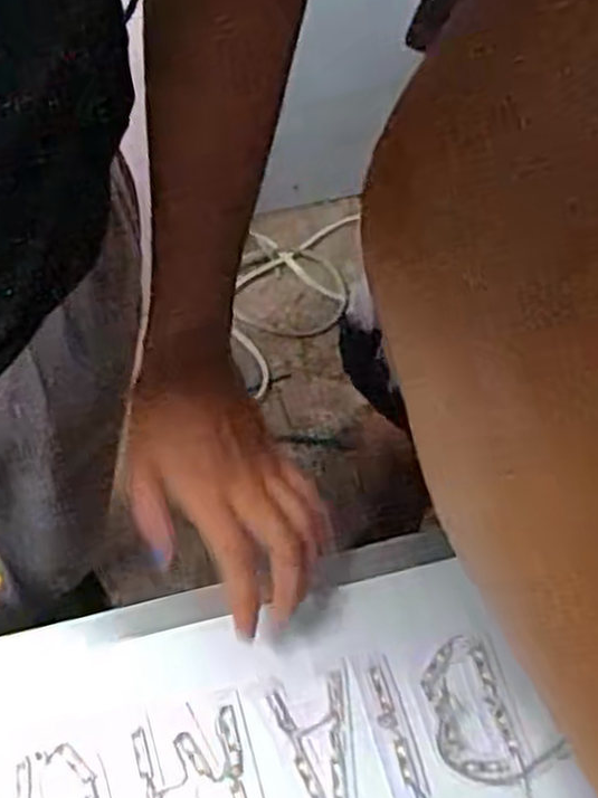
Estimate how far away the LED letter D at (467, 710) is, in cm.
48.7
